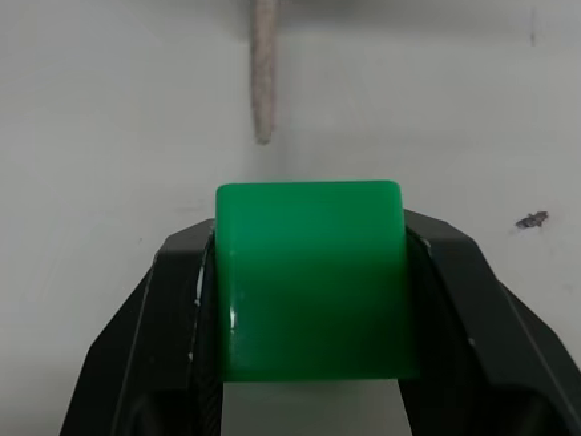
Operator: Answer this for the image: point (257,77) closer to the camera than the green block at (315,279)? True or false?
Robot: False
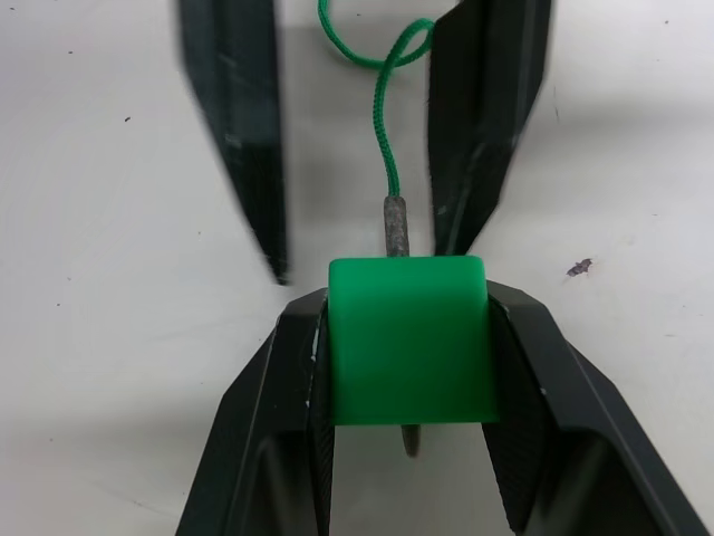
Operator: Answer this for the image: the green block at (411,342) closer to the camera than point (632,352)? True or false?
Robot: True
